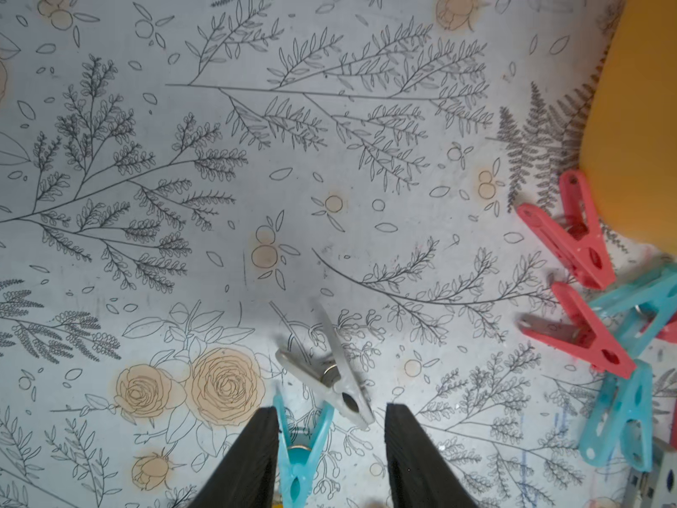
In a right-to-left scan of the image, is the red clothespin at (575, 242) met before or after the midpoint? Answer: before
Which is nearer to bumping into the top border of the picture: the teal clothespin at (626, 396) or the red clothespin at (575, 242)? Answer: the red clothespin
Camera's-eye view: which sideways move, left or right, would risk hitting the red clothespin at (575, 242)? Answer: right
